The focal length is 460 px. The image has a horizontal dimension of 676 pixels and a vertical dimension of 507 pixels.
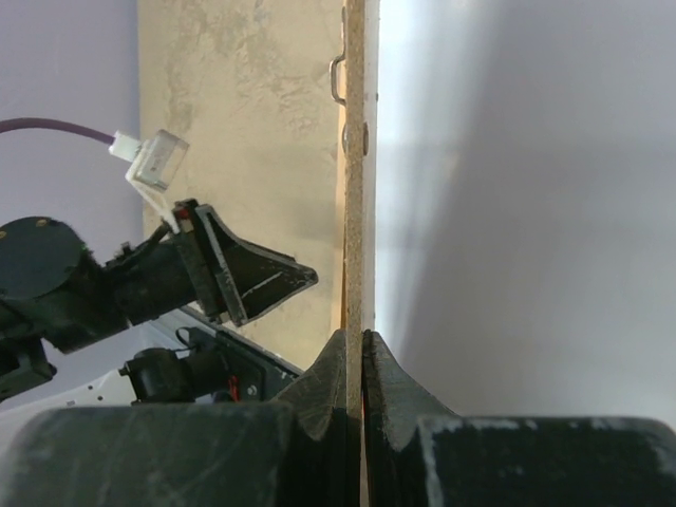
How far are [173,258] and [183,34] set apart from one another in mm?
457

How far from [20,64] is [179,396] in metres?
0.540

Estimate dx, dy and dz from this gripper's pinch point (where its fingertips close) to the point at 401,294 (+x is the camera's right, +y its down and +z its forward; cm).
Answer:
(5.6, 1.1, 29.8)

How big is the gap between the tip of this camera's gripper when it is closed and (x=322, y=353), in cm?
3.4

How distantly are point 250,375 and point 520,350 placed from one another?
0.400 metres

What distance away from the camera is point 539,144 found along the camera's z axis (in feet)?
1.103

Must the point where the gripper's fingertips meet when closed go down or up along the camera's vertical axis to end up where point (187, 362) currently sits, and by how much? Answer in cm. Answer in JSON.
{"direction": "down", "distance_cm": 12.6}

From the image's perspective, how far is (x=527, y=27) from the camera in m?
0.332

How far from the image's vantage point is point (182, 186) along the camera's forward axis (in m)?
0.736

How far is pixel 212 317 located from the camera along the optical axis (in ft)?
1.226

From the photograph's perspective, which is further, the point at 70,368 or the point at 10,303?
the point at 70,368

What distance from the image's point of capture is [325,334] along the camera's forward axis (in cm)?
53.4

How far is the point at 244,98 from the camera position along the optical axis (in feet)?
1.942

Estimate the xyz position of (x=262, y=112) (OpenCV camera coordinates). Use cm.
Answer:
(-9.2, -17.2, 56.9)

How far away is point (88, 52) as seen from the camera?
29.71 inches

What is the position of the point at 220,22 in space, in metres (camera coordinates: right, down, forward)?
(-0.153, -0.302, 0.610)

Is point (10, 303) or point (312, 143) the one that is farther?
point (312, 143)

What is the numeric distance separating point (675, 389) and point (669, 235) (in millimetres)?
104

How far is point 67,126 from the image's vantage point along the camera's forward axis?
29.70 inches

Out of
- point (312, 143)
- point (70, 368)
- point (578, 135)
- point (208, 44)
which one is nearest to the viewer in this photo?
point (578, 135)

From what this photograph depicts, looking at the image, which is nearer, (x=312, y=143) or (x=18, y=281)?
(x=18, y=281)

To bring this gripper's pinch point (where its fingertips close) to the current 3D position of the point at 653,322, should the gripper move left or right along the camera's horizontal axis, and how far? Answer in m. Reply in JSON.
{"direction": "right", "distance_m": 0.206}

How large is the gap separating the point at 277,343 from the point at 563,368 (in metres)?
0.366

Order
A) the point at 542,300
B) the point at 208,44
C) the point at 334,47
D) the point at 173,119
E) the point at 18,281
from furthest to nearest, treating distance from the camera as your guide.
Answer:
the point at 173,119 > the point at 208,44 > the point at 334,47 > the point at 542,300 > the point at 18,281

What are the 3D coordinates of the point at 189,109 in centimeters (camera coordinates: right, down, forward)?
(-21.9, -21.3, 69.3)

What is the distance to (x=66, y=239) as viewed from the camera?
0.293 meters

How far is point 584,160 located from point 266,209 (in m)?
0.378
